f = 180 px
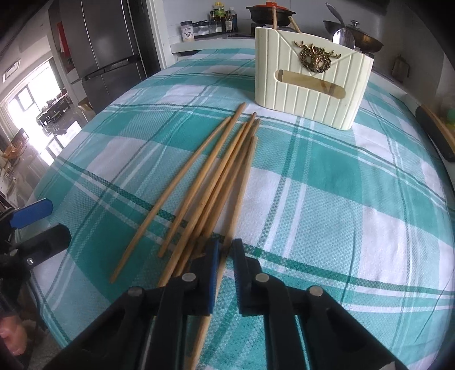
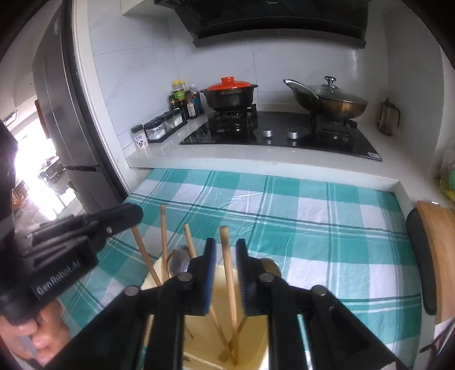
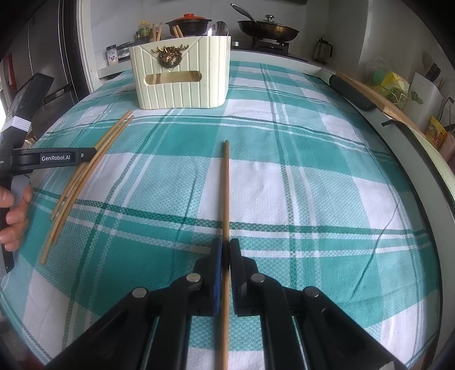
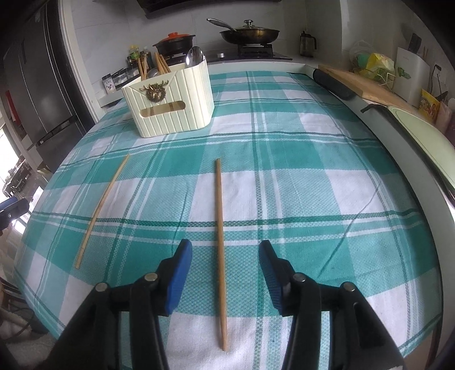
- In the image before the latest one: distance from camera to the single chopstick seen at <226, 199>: 0.15 metres
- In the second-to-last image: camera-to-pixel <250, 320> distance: 0.09 metres
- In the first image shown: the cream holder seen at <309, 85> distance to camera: 0.17 metres
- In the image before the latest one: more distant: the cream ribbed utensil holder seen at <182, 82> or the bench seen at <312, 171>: the cream ribbed utensil holder
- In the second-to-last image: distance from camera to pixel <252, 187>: 0.16 metres
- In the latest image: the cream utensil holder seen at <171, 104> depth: 0.28 metres
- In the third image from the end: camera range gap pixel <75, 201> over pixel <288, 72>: 1.41 metres
